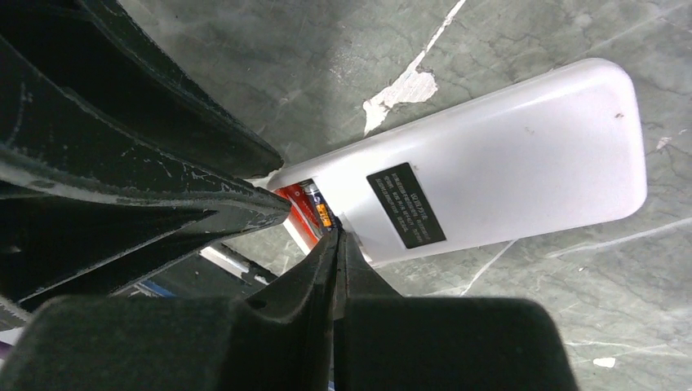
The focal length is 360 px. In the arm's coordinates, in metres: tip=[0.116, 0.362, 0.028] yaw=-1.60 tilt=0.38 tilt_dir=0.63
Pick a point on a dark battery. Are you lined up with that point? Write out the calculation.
Dark battery: pixel (323, 212)
Where the gripper would land: (349, 213)
Error right in the image: about -0.007 m
Error up in the image: about 0.010 m
Image right, in the arm's axes = (cos(yaw), sin(yaw)) = (cos(-1.60), sin(-1.60)) = (-0.029, -1.000)
Image up, in the arm's axes = (-sin(yaw), cos(yaw)) = (1.000, -0.029)
Move = error right * image right + error up * image up = -0.007 * (-0.029, -1.000) + 0.010 * (1.000, -0.029) = (0.010, 0.007) m
Goal = tip + move = (0.116, 0.362) + (0.010, 0.007) = (0.126, 0.369) m
Length of the move = sqrt(0.010^2 + 0.007^2) = 0.012 m
Lined up (within 0.02 m)? 0.012 < 0.02, so yes
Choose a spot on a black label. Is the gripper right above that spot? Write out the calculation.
Black label: pixel (395, 185)
Where the gripper would land: (349, 213)
Error right in the image: about 0.022 m
Error up in the image: about 0.029 m
Image right, in the arm's axes = (cos(yaw), sin(yaw)) = (cos(-1.60), sin(-1.60)) = (-0.029, -1.000)
Image up, in the arm's axes = (-sin(yaw), cos(yaw)) = (1.000, -0.029)
Move = error right * image right + error up * image up = 0.022 * (-0.029, -1.000) + 0.029 * (1.000, -0.029) = (0.028, -0.023) m
Goal = tip + move = (0.116, 0.362) + (0.028, -0.023) = (0.144, 0.339) m
Length of the move = sqrt(0.028^2 + (-0.023)^2) = 0.036 m
Lined up (within 0.02 m)? 0.036 >= 0.02, so no
